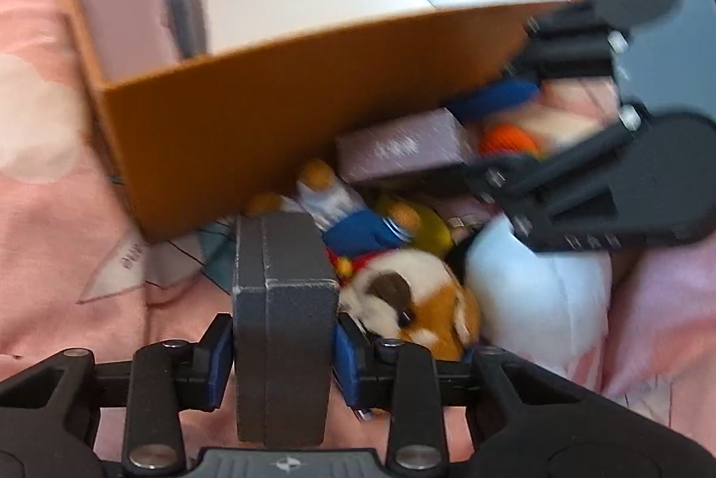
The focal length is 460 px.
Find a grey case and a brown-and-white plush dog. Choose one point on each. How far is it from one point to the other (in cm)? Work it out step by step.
Grey case: pixel (284, 286), depth ≈ 12.5 cm
Brown-and-white plush dog: pixel (405, 294), depth ≈ 19.9 cm
Gap in the image plane ≈ 5.6 cm
Depth gap = 19.9 - 12.5 = 7.4 cm
Distance = sqrt(gap in the image plane^2 + depth gap^2) = sqrt(5.6^2 + 7.4^2) = 9.3 cm
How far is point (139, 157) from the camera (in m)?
0.163
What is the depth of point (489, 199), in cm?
18.7
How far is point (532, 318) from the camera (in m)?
0.172
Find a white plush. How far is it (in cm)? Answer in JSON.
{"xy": [543, 303], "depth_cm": 16.9}
